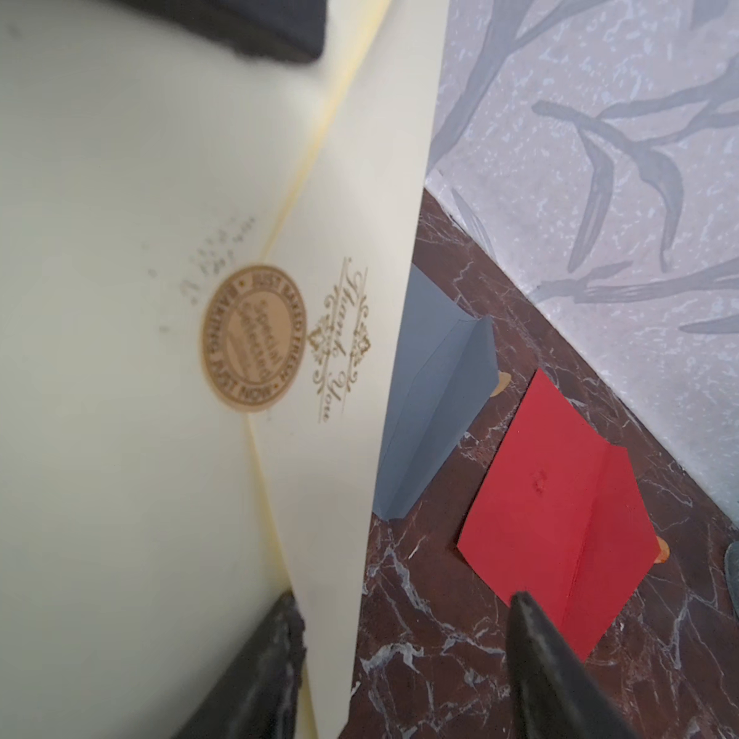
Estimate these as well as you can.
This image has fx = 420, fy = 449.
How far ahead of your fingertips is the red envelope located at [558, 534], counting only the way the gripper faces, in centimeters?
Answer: That'd be 20.4 centimeters.
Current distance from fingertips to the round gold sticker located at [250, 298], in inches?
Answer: Around 2.8 inches to the round gold sticker located at [250, 298].
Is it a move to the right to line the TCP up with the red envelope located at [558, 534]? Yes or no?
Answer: yes
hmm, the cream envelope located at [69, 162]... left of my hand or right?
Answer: The cream envelope located at [69, 162]? left.
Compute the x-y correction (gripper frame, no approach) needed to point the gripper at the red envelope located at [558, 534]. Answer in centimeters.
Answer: To line the gripper up with the red envelope located at [558, 534] in its own frame, it should move 13.4 centimeters to the right and 19.3 centimeters down.
